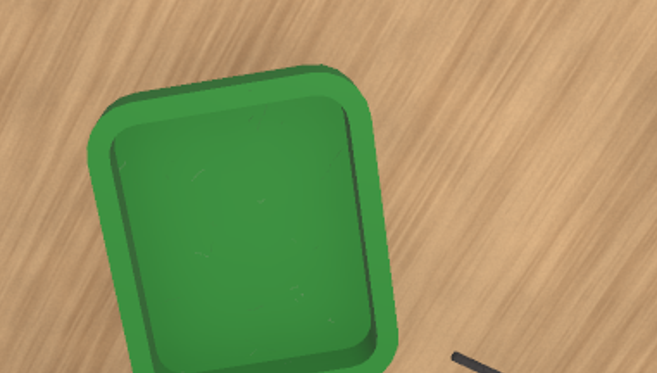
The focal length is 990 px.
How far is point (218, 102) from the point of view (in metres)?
0.27

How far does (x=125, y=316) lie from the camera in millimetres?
278

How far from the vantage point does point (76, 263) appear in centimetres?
28.9

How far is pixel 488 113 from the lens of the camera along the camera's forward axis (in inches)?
11.43

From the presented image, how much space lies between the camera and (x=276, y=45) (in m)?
0.28

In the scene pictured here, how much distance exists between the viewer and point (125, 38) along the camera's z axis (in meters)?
0.27

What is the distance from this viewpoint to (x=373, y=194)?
0.28 meters
